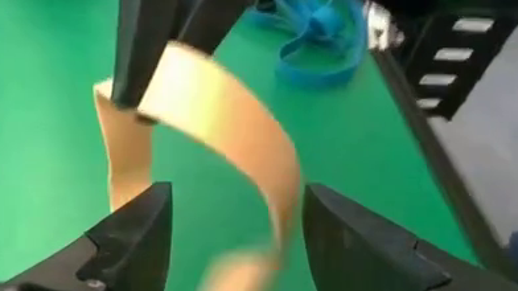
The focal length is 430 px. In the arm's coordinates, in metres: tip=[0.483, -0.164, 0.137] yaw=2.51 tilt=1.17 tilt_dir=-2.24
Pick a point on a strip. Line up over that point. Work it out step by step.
Strip: pixel (196, 99)
Going straight down, the gripper lands at: (237, 207)
Error right in the image ≈ -0.013 m
Error up in the image ≈ 0.001 m
Image right, in the arm's axes = (cos(yaw), sin(yaw)) = (cos(2.51), sin(2.51)) = (-0.807, 0.590)
Image up, in the arm's axes = (-sin(yaw), cos(yaw)) = (-0.590, -0.807)
Move = error right × image right + error up × image up = -0.013 × (-0.807, 0.590) + 0.001 × (-0.590, -0.807) = (0.010, -0.008) m
Target = tip + move = (0.483, -0.164) + (0.010, -0.008) = (0.493, -0.172) m
Length of the move = √(0.010² + (-0.008)²) = 0.013 m
Lined up before the move (within 0.02 m)? 0.013 < 0.02, so yes
